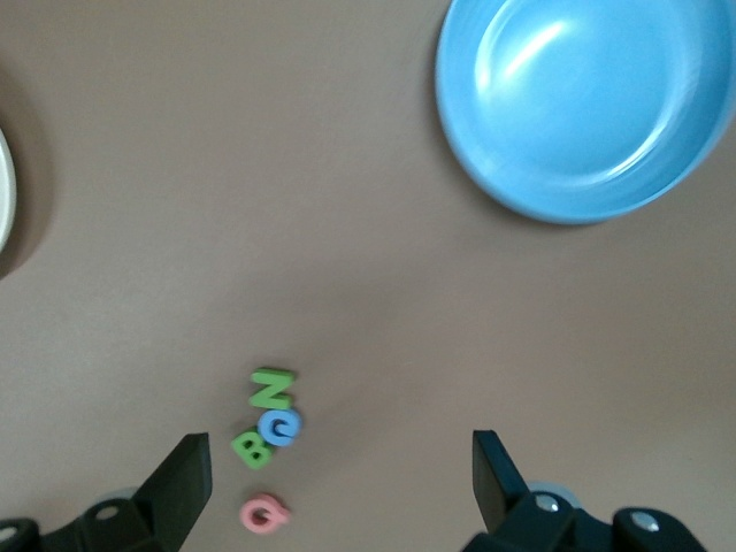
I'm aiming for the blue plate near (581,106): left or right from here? right
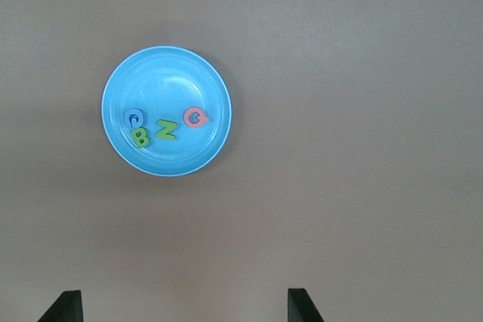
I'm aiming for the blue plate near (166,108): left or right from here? left
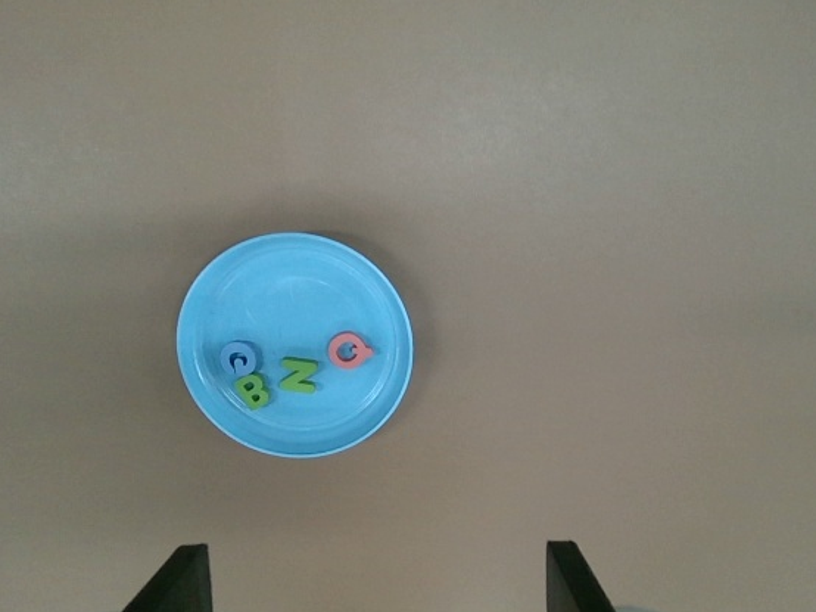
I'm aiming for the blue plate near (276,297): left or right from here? left
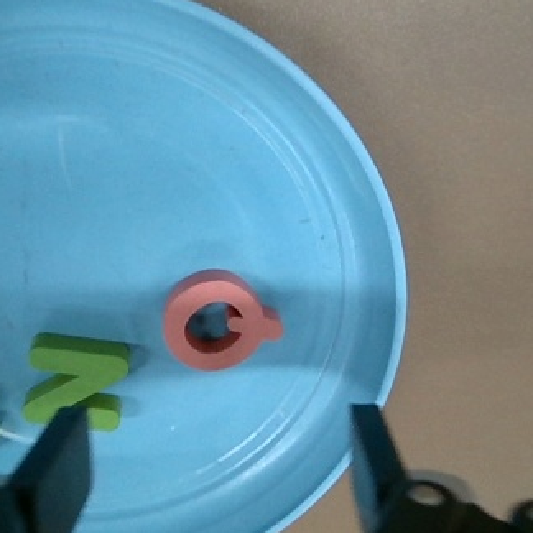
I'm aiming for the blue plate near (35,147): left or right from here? left
